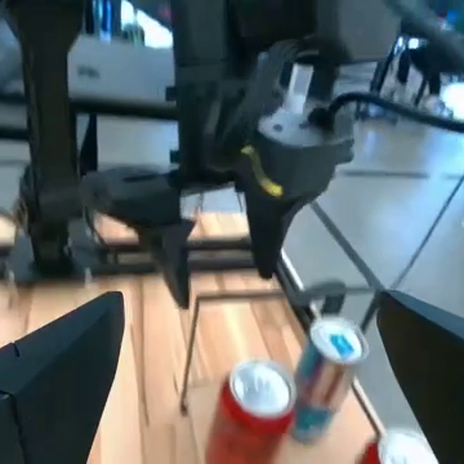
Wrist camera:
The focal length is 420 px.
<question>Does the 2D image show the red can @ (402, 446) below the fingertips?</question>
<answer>Yes.</answer>
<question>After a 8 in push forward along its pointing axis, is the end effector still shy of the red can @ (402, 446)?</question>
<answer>no</answer>
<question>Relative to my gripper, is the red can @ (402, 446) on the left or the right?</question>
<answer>Right for the red can @ (402, 446).</answer>
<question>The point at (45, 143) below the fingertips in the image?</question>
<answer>No.</answer>
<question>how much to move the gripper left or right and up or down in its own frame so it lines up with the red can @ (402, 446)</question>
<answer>Move 5.0 in to the right and 7.9 in down.</answer>
